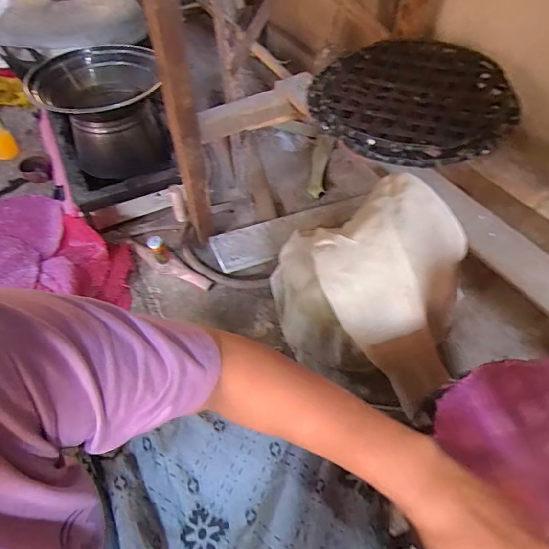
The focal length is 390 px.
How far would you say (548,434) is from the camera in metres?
0.404

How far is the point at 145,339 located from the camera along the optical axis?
28.7 cm

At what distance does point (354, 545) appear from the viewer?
40.6cm

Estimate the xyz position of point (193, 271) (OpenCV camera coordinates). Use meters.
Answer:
(-0.208, -0.007, 1.009)

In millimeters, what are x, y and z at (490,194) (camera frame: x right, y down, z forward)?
(577, -212, 1053)

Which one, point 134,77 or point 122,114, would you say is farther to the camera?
point 134,77

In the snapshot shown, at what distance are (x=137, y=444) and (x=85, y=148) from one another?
0.797 meters

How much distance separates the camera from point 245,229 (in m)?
1.082

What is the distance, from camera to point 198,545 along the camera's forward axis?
1.424 feet

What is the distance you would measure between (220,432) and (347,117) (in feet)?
2.035

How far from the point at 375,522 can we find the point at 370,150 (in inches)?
23.05

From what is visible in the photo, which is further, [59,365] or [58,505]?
[58,505]

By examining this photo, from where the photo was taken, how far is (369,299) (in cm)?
56.1

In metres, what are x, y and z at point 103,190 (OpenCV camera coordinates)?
(-0.435, -0.214, 1.007)

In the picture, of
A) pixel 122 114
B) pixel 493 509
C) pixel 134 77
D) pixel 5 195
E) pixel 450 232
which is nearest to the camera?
pixel 493 509

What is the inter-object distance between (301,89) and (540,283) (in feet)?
2.091

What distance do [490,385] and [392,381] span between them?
208mm

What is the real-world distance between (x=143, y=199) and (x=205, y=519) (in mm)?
868

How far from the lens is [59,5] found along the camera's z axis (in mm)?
1113

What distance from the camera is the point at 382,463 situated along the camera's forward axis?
0.302m

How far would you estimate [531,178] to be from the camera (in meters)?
0.680

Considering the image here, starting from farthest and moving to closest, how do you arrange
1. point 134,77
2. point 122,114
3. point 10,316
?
point 134,77 → point 122,114 → point 10,316

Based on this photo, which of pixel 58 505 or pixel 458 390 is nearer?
pixel 58 505
